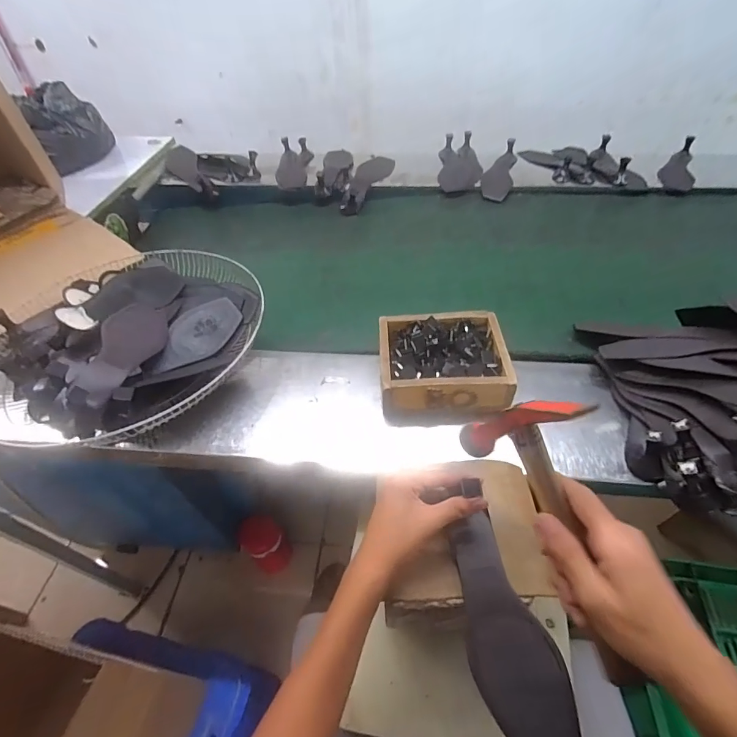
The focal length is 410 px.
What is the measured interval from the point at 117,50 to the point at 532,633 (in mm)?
2435

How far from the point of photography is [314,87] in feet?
5.64

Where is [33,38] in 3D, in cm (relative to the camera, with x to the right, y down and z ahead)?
(-136.7, -134.5, 167.0)

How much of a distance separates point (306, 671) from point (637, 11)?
2.27 m

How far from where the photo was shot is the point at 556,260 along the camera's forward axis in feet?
2.60

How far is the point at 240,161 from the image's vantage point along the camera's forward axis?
1.07 m

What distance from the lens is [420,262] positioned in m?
0.82

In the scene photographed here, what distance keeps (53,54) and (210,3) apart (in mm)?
703

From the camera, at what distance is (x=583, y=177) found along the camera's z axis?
3.359 feet

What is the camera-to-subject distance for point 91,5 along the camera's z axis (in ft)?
5.45

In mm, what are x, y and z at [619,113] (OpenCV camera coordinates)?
(1066, -1085, 1742)

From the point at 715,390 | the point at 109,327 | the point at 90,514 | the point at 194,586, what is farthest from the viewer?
the point at 194,586

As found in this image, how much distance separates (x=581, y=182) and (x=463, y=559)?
996mm

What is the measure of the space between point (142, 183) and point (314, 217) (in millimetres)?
463

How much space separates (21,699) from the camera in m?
0.69

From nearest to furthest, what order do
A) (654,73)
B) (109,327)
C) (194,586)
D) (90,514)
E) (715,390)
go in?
(715,390) → (109,327) → (90,514) → (194,586) → (654,73)

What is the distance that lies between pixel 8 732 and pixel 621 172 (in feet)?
5.48

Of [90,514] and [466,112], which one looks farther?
[466,112]

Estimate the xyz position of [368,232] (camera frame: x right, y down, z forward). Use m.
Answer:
(-0.001, -0.328, 0.985)

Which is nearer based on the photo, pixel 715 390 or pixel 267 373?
pixel 715 390

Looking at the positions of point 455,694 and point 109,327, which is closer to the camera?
point 455,694

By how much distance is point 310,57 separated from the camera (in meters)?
1.65

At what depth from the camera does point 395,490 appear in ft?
1.33
